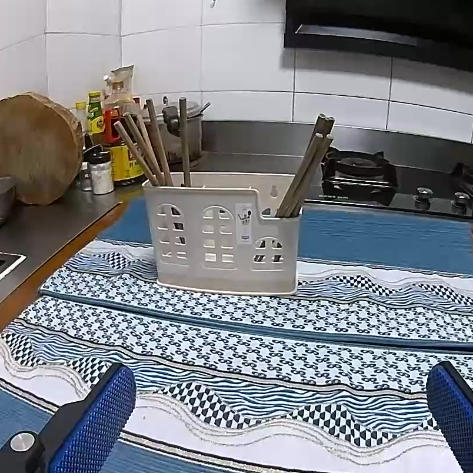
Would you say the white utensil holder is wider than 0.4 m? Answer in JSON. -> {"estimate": false}
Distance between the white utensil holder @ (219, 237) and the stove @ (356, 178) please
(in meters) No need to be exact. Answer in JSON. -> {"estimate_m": 0.63}
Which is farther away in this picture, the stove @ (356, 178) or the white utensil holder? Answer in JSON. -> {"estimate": "stove"}
